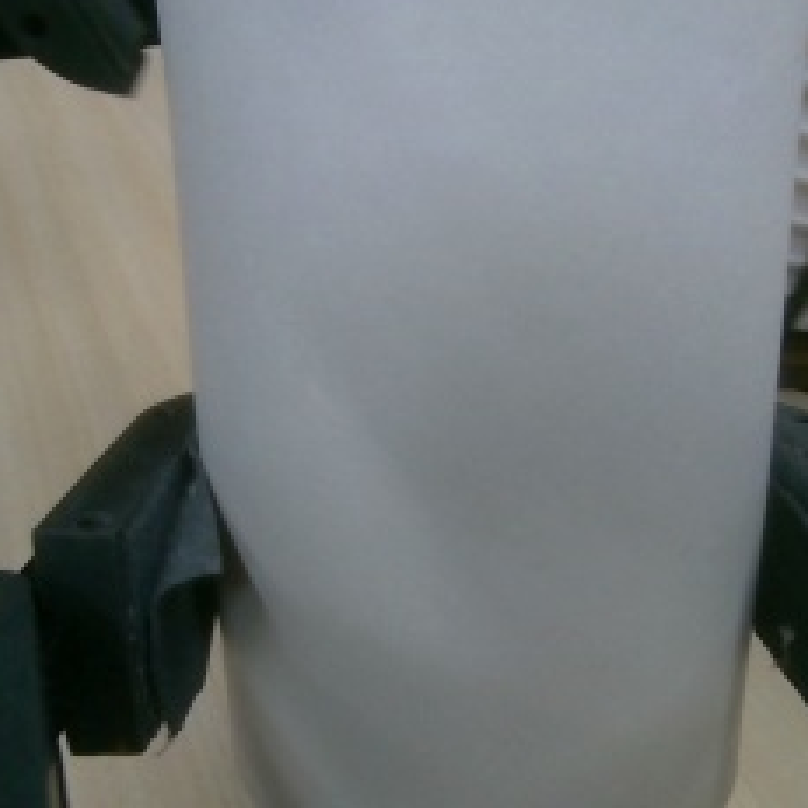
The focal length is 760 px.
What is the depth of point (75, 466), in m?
0.194
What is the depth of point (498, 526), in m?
0.064
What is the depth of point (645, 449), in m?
0.064
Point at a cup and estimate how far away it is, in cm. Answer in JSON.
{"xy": [484, 320], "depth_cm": 5.9}
